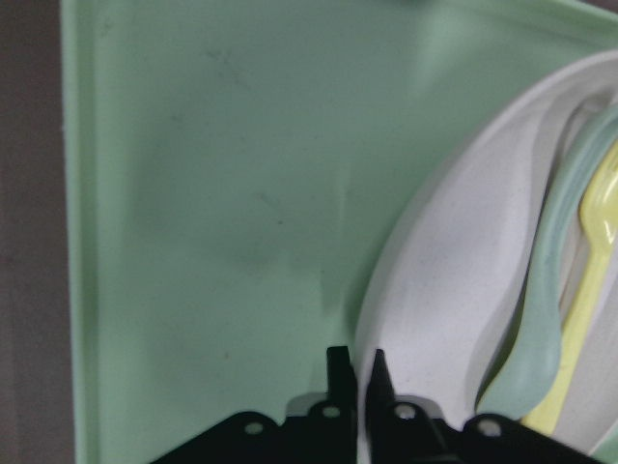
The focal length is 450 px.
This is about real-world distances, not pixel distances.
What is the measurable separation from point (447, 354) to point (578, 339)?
2.92 inches

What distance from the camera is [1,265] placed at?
0.422 ft

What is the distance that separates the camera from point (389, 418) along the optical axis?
0.370 feet

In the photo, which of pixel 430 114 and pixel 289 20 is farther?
pixel 430 114

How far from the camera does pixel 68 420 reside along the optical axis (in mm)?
149

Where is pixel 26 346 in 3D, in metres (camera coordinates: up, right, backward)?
(-0.035, -0.088, -0.138)

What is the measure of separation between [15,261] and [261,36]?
9.9 cm

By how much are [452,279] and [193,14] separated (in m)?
0.133

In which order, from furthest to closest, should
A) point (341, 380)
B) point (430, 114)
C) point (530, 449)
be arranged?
1. point (430, 114)
2. point (341, 380)
3. point (530, 449)

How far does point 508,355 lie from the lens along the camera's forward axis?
0.206 m

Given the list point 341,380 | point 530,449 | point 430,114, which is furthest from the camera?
point 430,114

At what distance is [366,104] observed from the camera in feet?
0.521

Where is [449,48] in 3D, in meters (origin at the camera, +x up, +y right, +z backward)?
(0.069, 0.051, -0.167)

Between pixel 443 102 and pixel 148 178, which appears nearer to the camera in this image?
pixel 148 178

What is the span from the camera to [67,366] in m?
0.145

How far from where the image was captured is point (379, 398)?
0.411 feet

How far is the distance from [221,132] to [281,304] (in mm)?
66

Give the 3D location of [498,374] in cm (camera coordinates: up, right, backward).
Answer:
(-6.4, 8.5, -20.4)

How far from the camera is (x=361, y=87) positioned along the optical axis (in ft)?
0.512

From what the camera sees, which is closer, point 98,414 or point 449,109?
point 98,414

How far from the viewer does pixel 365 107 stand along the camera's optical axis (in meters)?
0.159

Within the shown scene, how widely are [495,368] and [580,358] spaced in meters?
0.059
